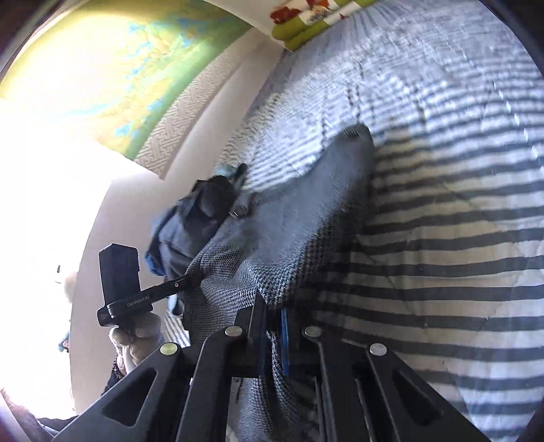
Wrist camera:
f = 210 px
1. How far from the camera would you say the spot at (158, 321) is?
about 19.3cm
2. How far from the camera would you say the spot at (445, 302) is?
about 10.4cm
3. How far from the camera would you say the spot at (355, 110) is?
about 25.8cm
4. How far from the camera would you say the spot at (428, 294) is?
about 11.7cm
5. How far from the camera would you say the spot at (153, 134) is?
about 68.0cm
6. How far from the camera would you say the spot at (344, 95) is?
about 29.6cm
